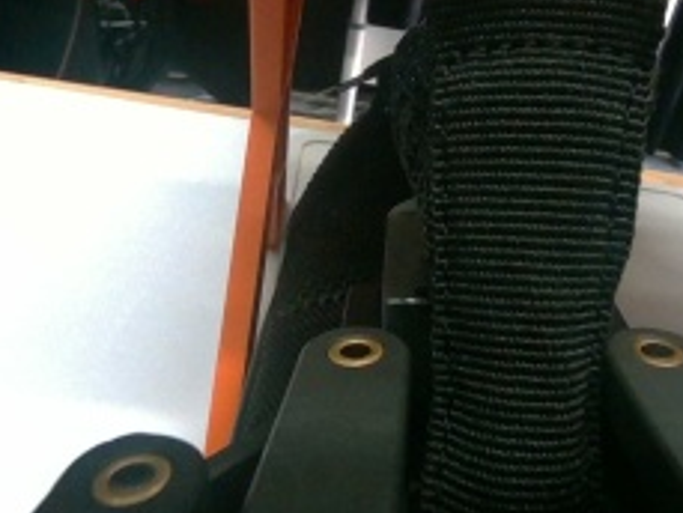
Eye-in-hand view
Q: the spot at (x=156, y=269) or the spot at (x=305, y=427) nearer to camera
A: The spot at (x=305, y=427)
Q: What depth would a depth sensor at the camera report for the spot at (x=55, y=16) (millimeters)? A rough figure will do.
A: 1365 mm
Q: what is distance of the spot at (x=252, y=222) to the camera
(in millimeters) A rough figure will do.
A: 163 mm
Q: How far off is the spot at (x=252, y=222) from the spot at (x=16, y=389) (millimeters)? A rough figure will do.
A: 89 mm
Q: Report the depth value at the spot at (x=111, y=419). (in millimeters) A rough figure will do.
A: 190 mm
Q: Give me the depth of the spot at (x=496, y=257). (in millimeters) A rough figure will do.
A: 73 mm
